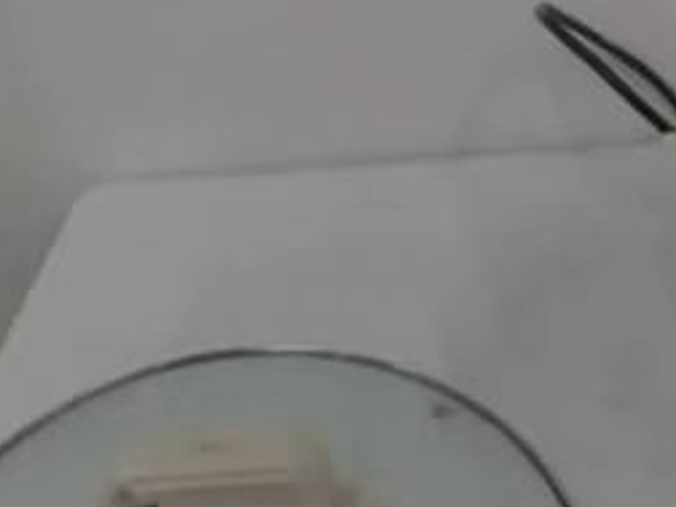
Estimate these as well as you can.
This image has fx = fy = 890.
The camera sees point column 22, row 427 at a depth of 42.3 centimeters.
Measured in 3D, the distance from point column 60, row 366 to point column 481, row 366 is 22.6 centimeters.
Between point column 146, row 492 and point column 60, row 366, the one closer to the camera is point column 146, row 492.
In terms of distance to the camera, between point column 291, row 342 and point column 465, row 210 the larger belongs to point column 465, row 210.
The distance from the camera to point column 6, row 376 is 46.6 centimeters.
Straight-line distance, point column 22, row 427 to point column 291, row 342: 14.7 centimeters.
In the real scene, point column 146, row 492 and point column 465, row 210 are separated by 33.5 centimeters, point to point.
